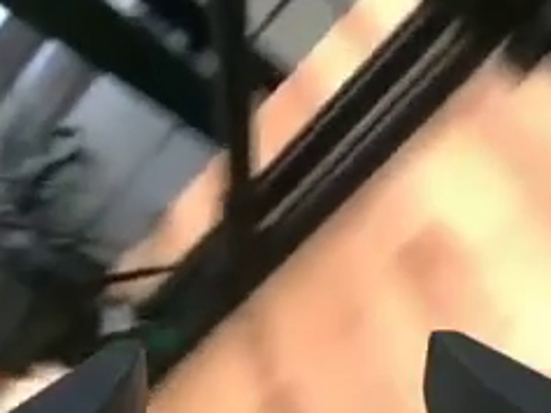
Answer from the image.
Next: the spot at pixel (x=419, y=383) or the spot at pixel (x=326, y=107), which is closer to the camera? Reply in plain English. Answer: The spot at pixel (x=419, y=383) is in front.
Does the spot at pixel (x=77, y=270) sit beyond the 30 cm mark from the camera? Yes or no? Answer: yes
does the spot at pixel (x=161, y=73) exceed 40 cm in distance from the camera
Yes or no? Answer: yes
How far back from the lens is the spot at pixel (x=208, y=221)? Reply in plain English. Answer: The camera is 58.5 cm from the spot at pixel (x=208, y=221).
